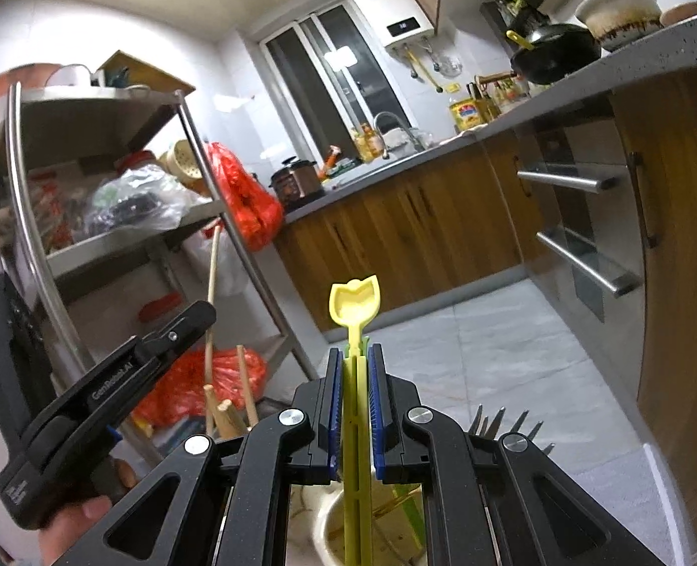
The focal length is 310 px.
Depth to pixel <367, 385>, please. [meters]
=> The camera is 0.113 meters from pixel <367, 385>.
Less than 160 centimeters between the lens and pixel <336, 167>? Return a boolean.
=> false
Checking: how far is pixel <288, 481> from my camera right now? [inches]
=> 2.8 inches, roughly.
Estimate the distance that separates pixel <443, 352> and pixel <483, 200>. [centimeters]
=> I get 73.9 centimeters.
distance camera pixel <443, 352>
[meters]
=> Somewhere near 1.251 meters.
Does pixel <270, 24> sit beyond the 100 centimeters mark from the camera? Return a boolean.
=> true
